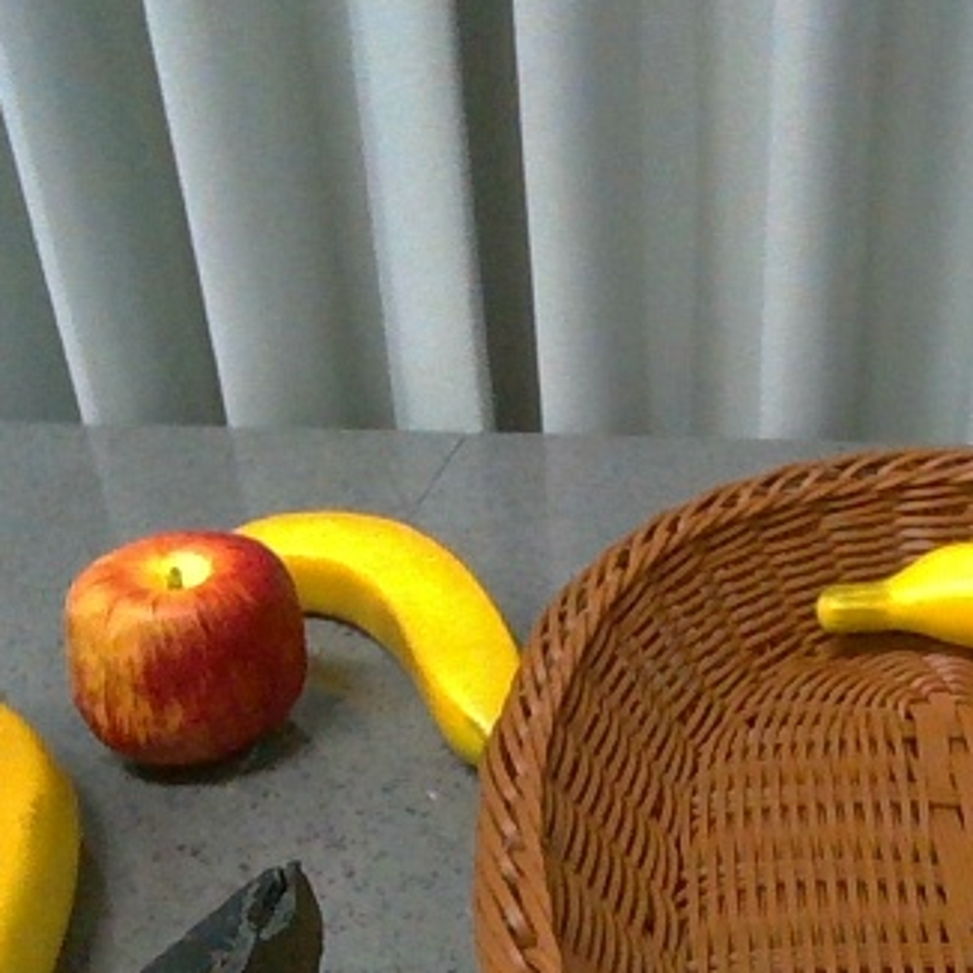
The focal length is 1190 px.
Edge to edge, how wide is the apple?
Answer: 6.8 cm
What depth would a depth sensor at the camera report for the apple?
Answer: 35.1 cm
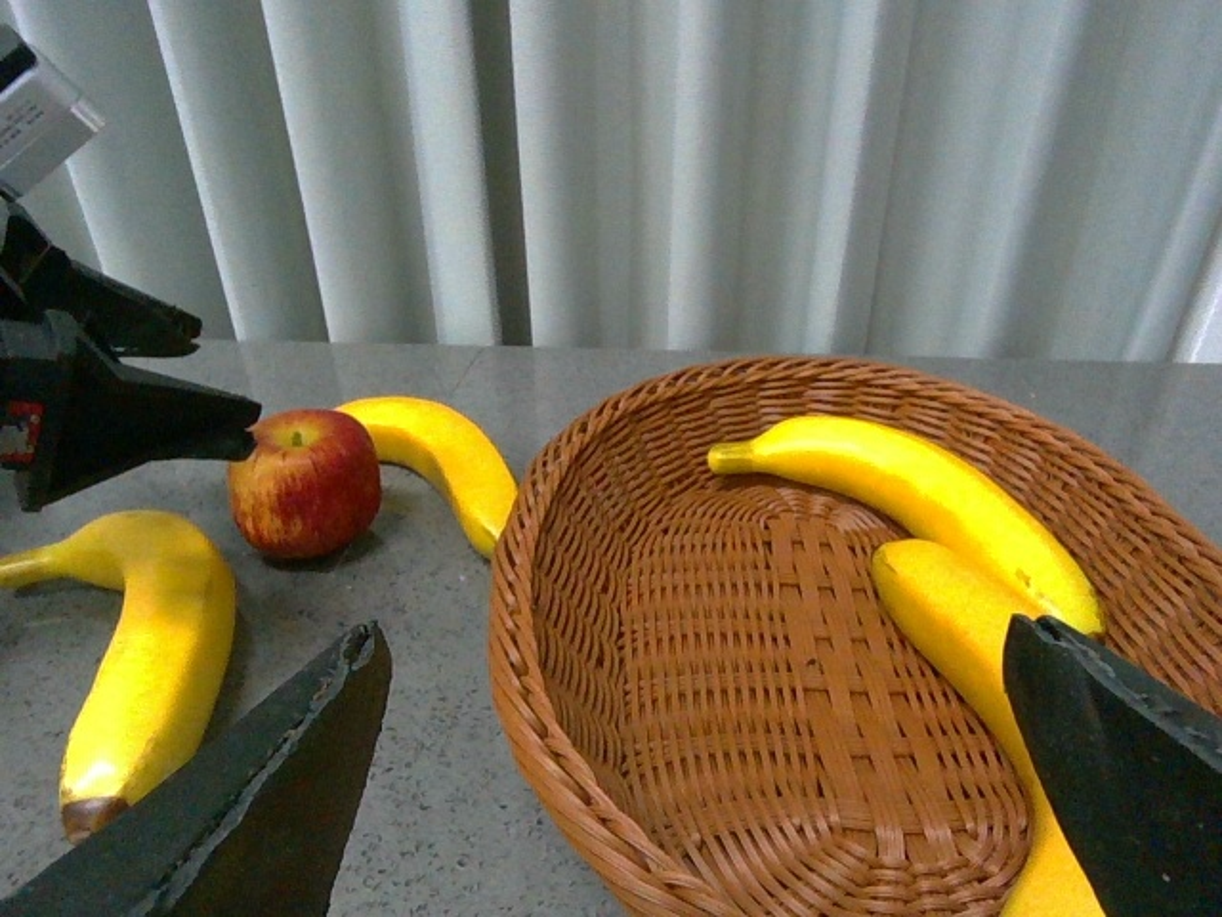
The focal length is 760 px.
What depth would a depth sensor at the camera report for the basket?
Answer: 27.6 cm
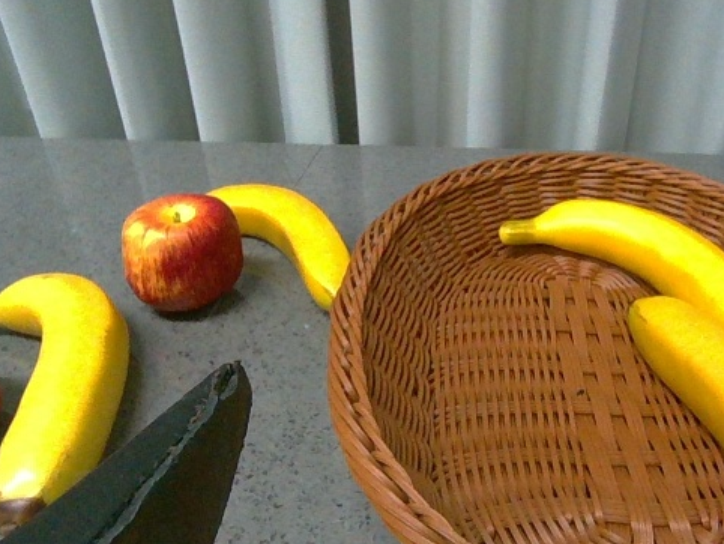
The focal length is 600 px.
What depth would a depth sensor at the camera report for the apple at [181, 239]?
Answer: 35.2 cm
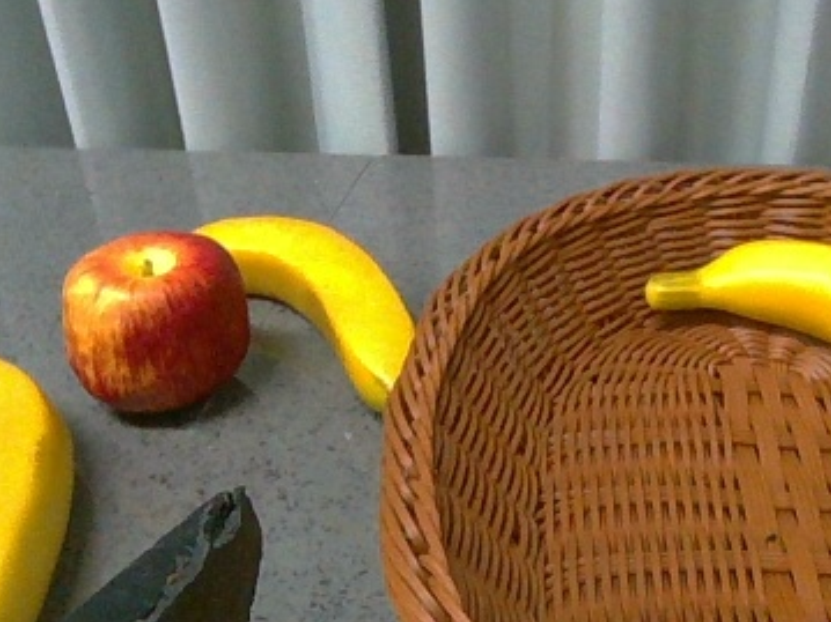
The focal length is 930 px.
What depth would a depth sensor at the camera report for the banana at [299, 262]?
Answer: 42.1 cm
